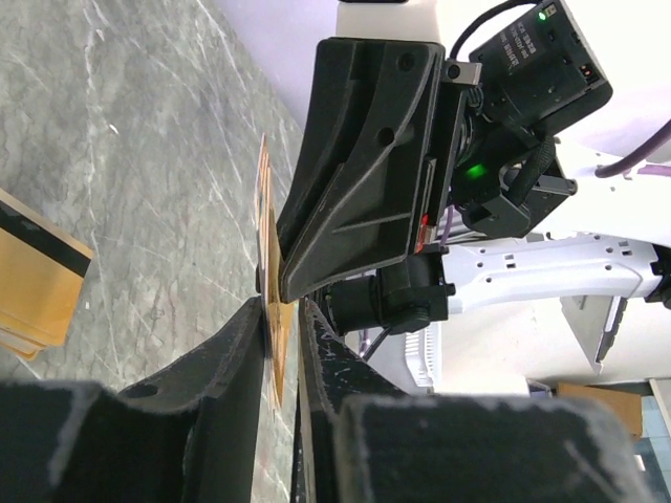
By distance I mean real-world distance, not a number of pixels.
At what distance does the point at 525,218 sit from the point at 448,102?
137 millimetres

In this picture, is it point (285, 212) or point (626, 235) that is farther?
point (626, 235)

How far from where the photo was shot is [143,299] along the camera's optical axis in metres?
0.30

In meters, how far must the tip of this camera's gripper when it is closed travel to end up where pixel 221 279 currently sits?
0.25

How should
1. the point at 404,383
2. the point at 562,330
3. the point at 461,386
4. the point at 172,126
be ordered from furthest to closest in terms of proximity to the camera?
1. the point at 461,386
2. the point at 562,330
3. the point at 404,383
4. the point at 172,126

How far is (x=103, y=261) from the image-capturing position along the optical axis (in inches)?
10.73

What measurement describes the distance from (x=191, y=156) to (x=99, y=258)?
0.469ft

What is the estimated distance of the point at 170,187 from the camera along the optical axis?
13.70 inches

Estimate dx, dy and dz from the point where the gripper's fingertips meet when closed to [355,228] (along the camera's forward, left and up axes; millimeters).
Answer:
(66, -27, 29)

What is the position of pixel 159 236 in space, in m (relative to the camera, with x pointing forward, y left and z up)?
(0.325, 0.130, 0.011)

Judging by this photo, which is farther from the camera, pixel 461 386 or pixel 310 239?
pixel 461 386

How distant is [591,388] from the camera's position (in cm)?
230.4

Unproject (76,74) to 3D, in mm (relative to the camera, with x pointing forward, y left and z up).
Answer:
(287, 172, 117)

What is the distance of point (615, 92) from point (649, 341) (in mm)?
1670

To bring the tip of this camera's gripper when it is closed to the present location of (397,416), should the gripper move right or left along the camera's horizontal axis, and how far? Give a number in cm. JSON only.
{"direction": "right", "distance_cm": 2.2}

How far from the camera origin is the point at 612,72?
61.2cm

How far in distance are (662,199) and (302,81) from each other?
17.04 inches

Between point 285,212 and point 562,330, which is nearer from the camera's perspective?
point 285,212

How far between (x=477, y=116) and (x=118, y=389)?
0.27 metres

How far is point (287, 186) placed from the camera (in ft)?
1.80

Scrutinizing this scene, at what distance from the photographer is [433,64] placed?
197 mm

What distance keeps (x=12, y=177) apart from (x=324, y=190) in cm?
17.3

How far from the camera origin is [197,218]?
0.37 metres

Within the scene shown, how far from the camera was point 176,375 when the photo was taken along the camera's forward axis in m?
0.08

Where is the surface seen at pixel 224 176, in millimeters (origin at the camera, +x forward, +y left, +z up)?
(425, 106, 71)

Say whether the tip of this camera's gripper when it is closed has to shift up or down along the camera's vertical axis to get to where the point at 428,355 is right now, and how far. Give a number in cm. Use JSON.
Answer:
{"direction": "down", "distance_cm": 17.6}

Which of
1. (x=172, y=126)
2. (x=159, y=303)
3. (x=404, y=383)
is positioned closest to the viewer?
(x=159, y=303)
